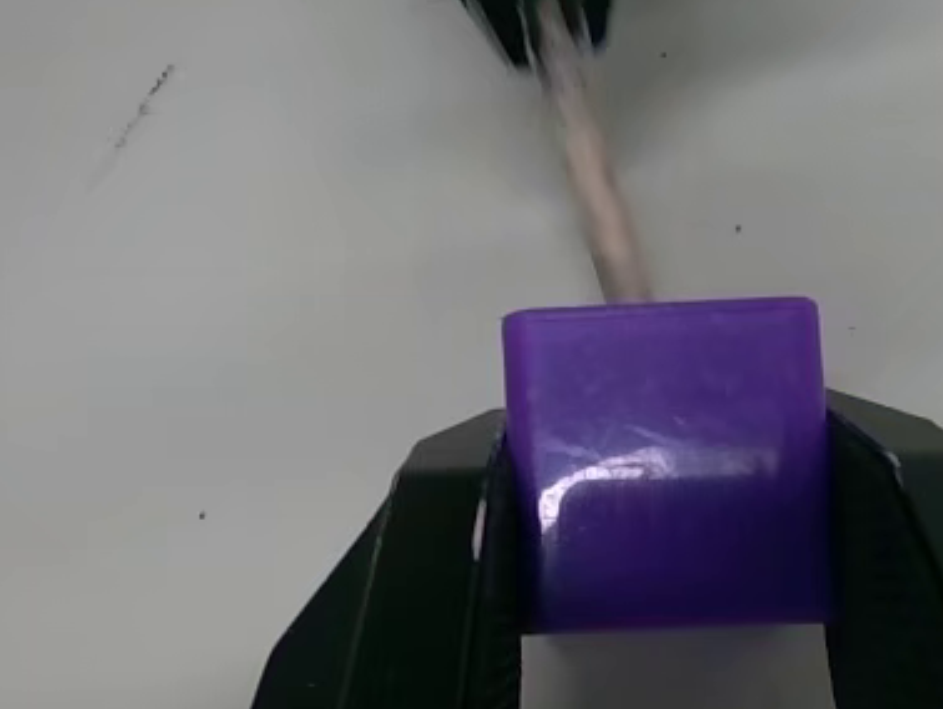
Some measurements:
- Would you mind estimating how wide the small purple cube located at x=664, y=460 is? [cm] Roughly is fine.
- I'd say 3 centimeters.
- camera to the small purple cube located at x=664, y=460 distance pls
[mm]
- Maybe 83 millimeters.
